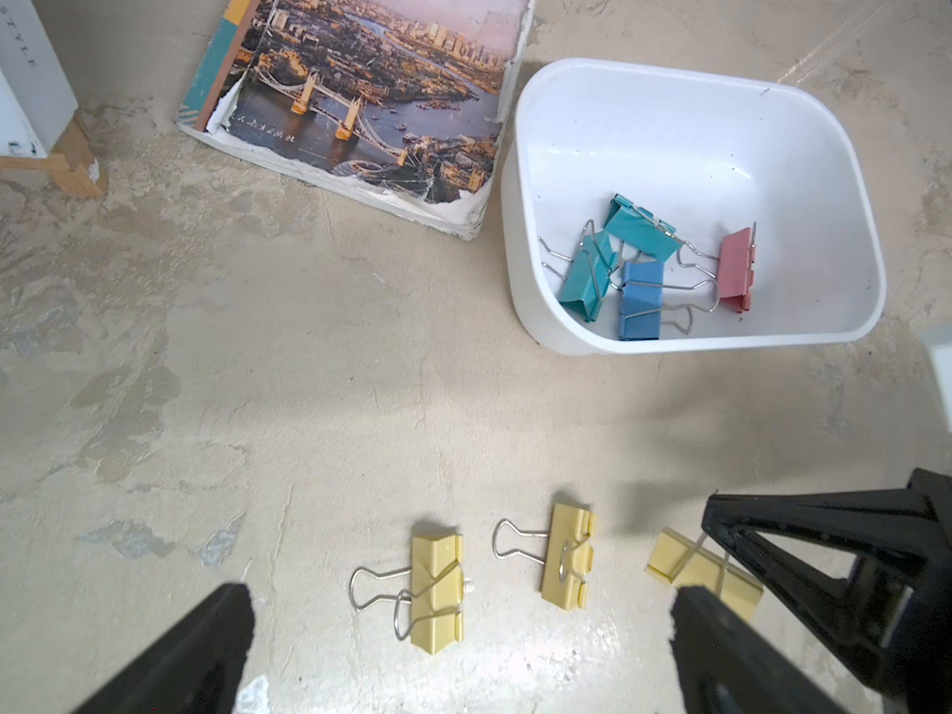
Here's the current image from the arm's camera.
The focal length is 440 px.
**Question:** After applying np.flipud to the image, which would appear lower, the book at (357, 76) or the blue clip at (633, 224)?
**Answer:** The book

**Question:** If you swept your eyes up from the bottom edge of the picture, which of the book at (357, 76) or the blue clip at (633, 224) would you come to first?
**Answer:** The blue clip

**Question:** Viewed in portrait after an anticlockwise quarter-turn, does the blue clip at (633, 224) lie toward the top or bottom?
**Answer:** Top

